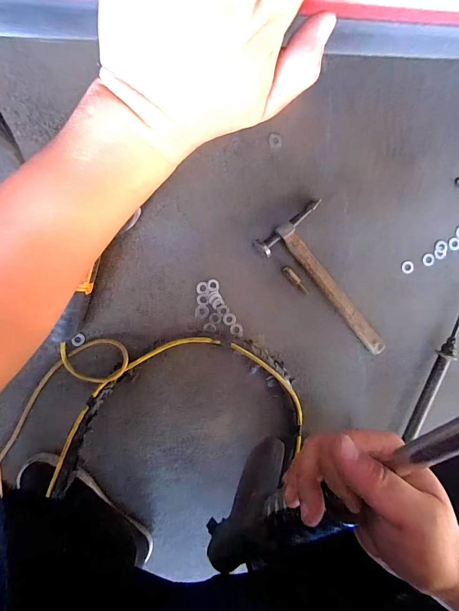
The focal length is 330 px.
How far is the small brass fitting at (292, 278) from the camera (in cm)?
60.5
